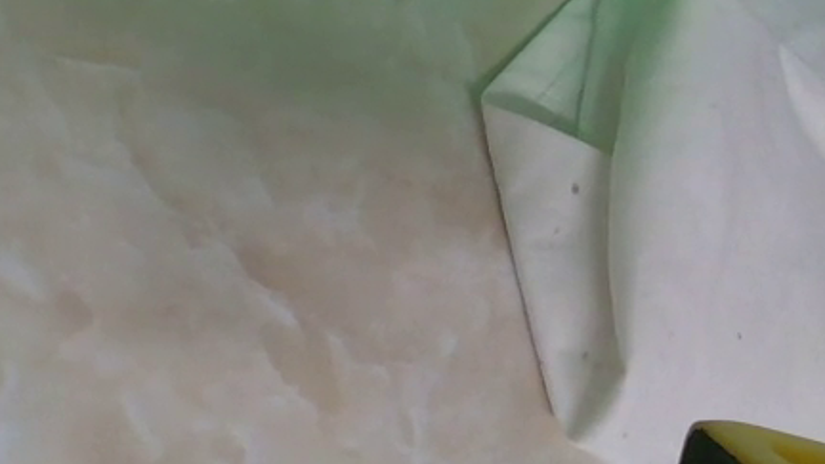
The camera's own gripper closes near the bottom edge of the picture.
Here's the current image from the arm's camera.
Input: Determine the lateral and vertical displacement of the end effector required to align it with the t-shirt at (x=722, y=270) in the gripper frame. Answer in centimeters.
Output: 12.5 centimeters to the right; 5.9 centimeters down
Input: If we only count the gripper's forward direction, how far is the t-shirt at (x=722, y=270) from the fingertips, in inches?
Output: 5.3 inches
